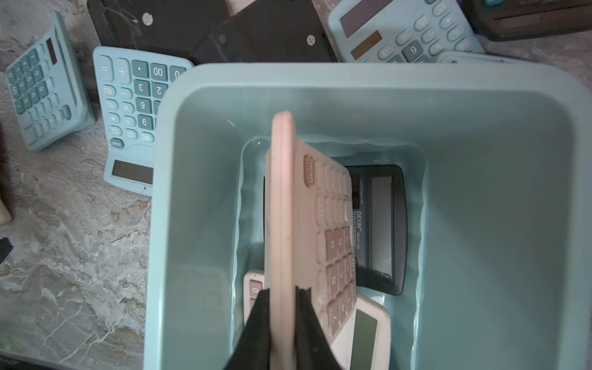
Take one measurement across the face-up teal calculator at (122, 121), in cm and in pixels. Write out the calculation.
Physical span ≈ 15.5 cm
Opposite edges: (104, 178), (145, 51)
Span in pixels = √((145 − 104)² + (178 − 51)²) = 133 px
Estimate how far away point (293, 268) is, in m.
0.073
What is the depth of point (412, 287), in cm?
20.3
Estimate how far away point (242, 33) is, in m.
0.199
